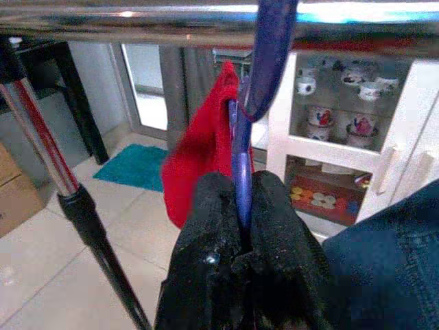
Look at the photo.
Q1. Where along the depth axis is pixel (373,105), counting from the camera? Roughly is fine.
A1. ~0.64 m

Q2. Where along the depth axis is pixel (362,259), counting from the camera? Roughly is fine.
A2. ~0.32 m

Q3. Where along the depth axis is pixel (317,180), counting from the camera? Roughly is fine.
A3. ~0.85 m

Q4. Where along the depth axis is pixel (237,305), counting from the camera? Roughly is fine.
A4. ~0.06 m

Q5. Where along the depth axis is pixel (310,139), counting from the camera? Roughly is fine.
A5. ~0.73 m

